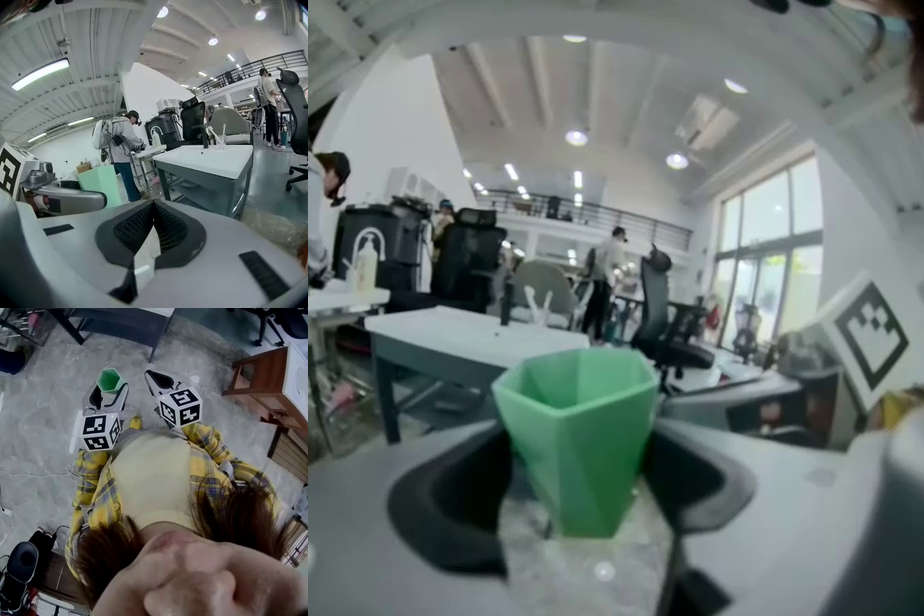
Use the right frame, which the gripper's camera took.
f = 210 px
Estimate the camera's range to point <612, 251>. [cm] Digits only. 250.7
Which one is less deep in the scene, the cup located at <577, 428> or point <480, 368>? cup located at <577, 428>
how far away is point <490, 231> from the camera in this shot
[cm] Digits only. 128.5
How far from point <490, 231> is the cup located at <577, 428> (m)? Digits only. 1.623
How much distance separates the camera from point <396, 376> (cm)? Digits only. 69.8
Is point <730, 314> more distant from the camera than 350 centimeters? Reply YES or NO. YES
